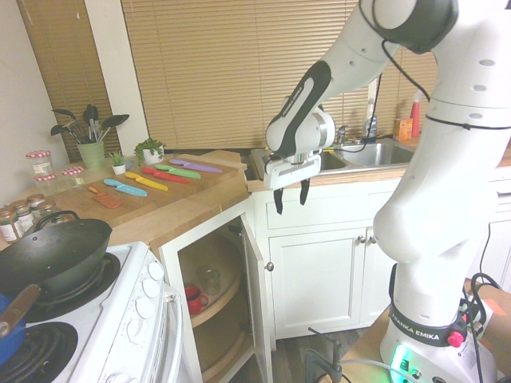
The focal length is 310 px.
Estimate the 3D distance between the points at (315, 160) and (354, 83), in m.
0.362
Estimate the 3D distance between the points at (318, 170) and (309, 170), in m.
0.042
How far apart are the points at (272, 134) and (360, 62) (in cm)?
25.1
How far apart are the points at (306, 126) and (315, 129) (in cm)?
2.6
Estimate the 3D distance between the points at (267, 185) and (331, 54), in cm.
40.2
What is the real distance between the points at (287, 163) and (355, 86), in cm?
32.0
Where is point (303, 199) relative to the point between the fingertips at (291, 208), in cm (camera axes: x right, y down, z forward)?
3.6, -3.1, 0.2
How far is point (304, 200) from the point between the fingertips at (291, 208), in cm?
4.9
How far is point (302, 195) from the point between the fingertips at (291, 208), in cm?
5.3
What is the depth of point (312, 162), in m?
0.959
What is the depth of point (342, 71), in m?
0.599
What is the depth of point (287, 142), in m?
0.729
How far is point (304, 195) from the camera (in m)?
1.001
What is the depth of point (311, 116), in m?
0.781
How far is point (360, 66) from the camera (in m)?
0.584
